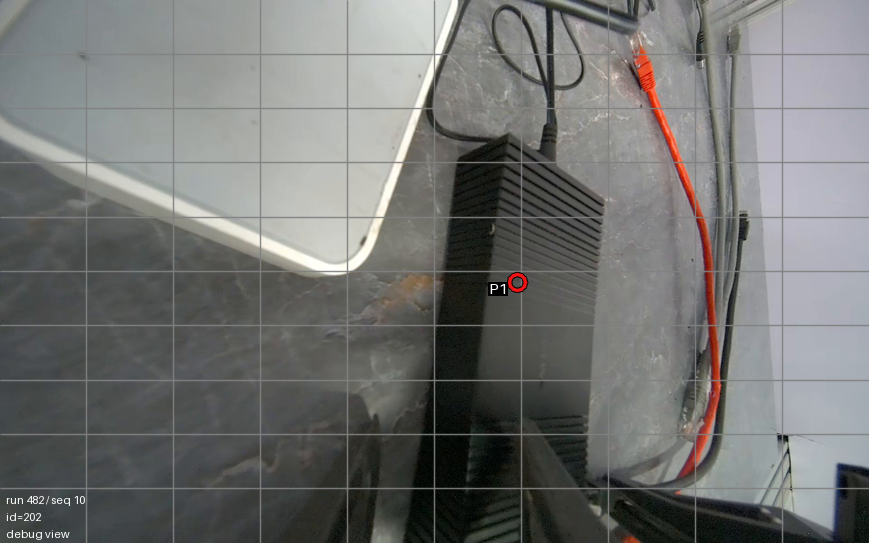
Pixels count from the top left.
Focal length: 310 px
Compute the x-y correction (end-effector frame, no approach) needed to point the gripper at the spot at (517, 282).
The end effector points straight at the spot at (517, 282) after shifting 2.8 cm to the right and 3.5 cm up.

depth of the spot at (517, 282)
The scene depth at the spot at (517, 282) is 10.7 cm.

